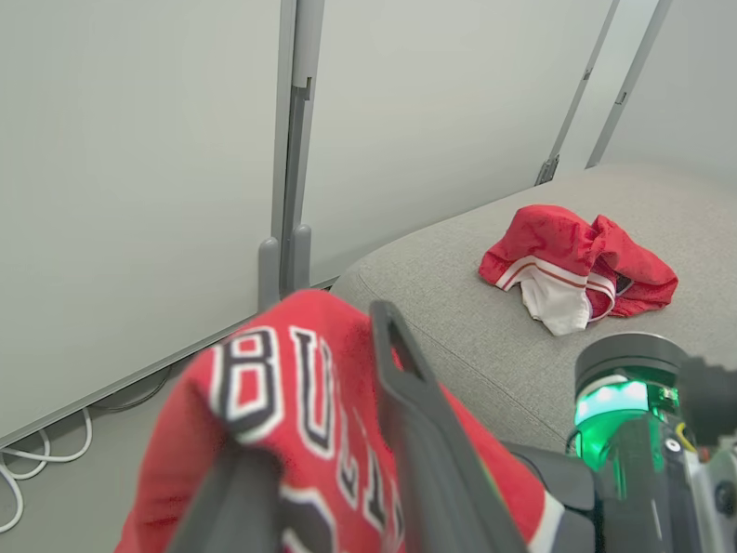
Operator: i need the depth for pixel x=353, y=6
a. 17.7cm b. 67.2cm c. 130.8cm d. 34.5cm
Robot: b
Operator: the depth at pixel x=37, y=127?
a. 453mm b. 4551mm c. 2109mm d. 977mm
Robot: a
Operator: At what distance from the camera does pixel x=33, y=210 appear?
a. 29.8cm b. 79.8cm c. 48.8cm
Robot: c
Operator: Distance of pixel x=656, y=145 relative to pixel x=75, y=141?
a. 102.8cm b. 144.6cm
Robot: b
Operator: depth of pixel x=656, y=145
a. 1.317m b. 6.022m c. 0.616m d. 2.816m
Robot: a
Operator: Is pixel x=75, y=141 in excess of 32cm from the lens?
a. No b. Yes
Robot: b
